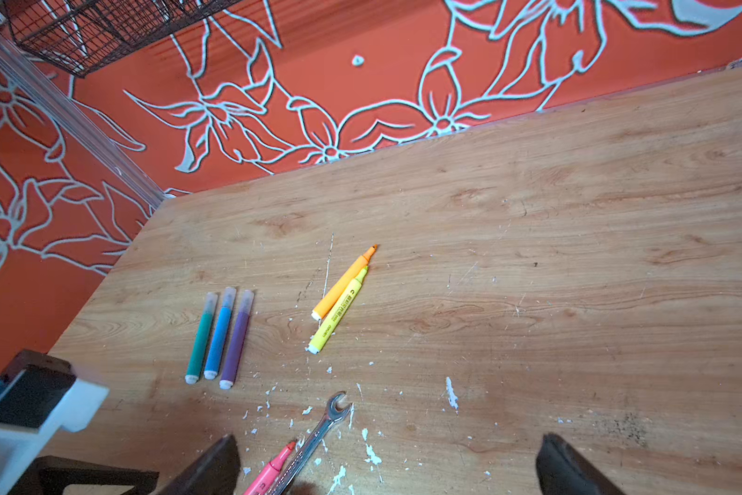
Suppose the picture is rotated 270 degrees clockwise. Is the green pen at x=198, y=356 then in the bottom or top half? -> bottom
If you flipped this picture across its vertical axis, on which side of the green pen at x=198, y=356 would the bare orange pen at x=329, y=301 be: right or left? -> left
If this picture were rotated 90 degrees clockwise, which of the grey metal wrench at x=335, y=414 or the bare orange pen at x=329, y=301 would be further left? -> the grey metal wrench
